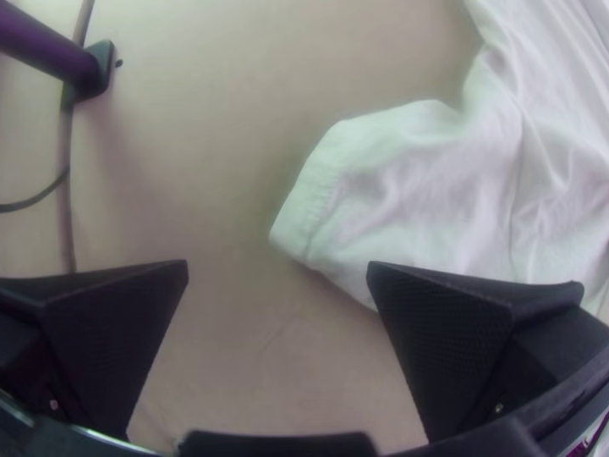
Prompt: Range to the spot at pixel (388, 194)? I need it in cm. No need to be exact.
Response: 12

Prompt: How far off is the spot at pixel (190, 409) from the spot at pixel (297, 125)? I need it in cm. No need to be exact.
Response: 20

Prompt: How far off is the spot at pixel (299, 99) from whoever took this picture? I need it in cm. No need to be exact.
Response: 15

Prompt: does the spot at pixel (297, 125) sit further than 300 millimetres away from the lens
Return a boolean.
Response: False

